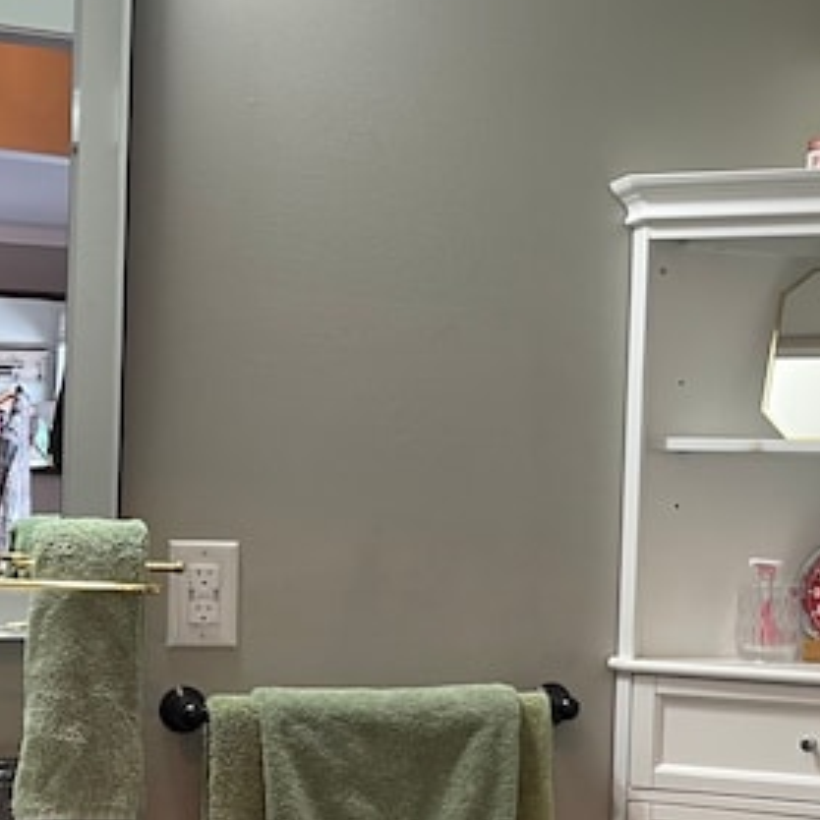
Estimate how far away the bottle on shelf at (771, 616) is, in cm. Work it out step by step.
Edges: (768, 558), (767, 662)
Actual span ~ 13.7 cm
Span in the image = sqrt((768 - 767)**2 + (662 - 558)**2) = 104 px
Focal length ~ 1990 px
Distance from the camera = focal length * actual span / span in the image = 1990 * 13.7 / 104 = 262.1 cm
